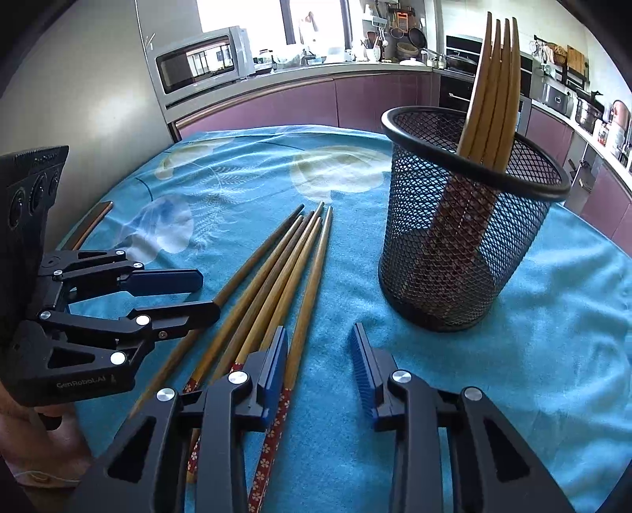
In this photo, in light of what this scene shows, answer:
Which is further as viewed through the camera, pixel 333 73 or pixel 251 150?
pixel 333 73

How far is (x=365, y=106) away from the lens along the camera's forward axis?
1071 mm

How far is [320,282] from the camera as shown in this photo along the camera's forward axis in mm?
154

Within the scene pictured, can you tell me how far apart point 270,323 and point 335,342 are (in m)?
0.04

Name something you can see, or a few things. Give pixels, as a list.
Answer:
- microwave [198, 63]
- black mesh cup [466, 245]
- brown strip [93, 223]

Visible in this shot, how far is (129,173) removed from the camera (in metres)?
0.40

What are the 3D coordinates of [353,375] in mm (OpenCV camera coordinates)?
(18, 52, 114)

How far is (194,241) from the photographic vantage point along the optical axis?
0.20 metres

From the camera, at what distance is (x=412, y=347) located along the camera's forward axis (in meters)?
0.12

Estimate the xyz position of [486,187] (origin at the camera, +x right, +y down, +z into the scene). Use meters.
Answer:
(0.055, -0.028, 0.061)

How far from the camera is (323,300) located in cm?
14.5

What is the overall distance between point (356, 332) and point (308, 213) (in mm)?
118

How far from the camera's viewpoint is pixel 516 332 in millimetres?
111

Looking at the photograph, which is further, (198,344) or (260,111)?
(260,111)

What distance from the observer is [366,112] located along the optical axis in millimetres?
1107

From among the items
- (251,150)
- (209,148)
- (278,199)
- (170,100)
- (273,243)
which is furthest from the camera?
(170,100)

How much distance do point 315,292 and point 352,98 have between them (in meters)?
1.22

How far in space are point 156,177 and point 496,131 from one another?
0.44 meters
